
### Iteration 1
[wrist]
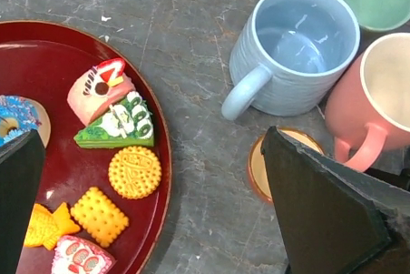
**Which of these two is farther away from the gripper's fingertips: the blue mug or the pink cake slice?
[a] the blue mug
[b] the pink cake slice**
[a] the blue mug

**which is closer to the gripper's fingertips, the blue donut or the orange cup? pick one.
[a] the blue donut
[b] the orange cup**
[a] the blue donut


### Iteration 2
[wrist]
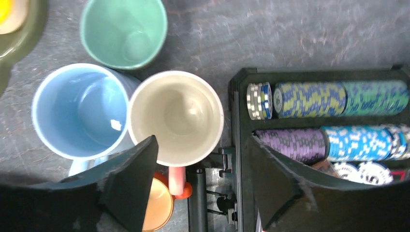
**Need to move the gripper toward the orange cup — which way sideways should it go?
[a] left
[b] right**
[a] left

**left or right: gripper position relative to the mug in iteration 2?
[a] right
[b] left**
[a] right

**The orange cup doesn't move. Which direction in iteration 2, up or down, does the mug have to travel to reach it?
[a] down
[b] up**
[a] down

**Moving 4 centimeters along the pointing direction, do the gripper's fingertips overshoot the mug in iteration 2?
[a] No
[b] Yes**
[a] No

